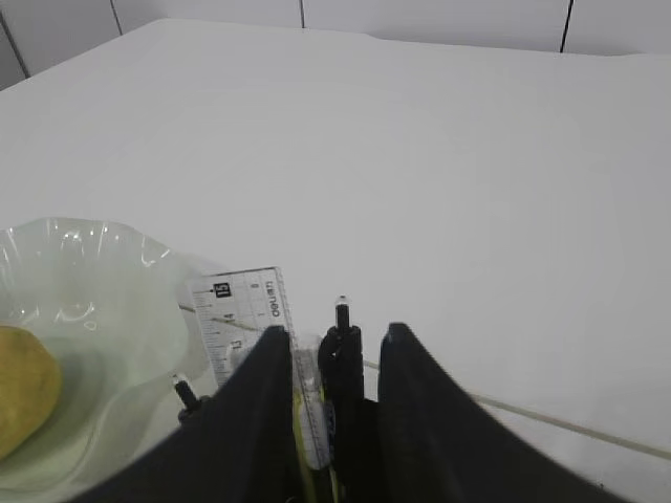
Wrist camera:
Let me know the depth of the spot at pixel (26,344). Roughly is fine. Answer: 11 inches
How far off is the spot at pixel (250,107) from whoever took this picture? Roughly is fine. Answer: 25 inches
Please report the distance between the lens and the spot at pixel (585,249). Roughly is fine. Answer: 15 inches
